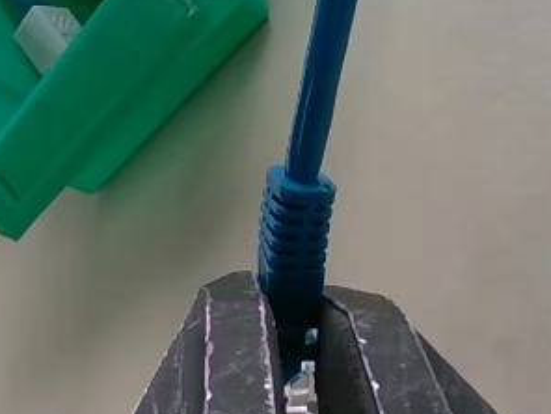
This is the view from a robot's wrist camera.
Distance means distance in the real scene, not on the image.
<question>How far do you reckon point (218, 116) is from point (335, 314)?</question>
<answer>distance from point (218, 116) to point (335, 314) is roughly 15.3 centimetres</answer>
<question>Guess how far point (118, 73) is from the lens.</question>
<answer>Point (118, 73) sits 22.1 centimetres from the camera.</answer>
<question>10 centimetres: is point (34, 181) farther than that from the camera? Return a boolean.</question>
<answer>true</answer>
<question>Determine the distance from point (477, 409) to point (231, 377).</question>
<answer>The vector from point (477, 409) to point (231, 377) has a length of 2.3 centimetres.</answer>
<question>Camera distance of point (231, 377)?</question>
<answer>The image puts point (231, 377) at a depth of 6.8 centimetres.</answer>
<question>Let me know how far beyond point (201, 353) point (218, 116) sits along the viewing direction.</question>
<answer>The offset in depth of point (218, 116) relative to point (201, 353) is 15.7 centimetres.</answer>
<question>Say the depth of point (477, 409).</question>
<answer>Point (477, 409) sits 6.9 centimetres from the camera.</answer>
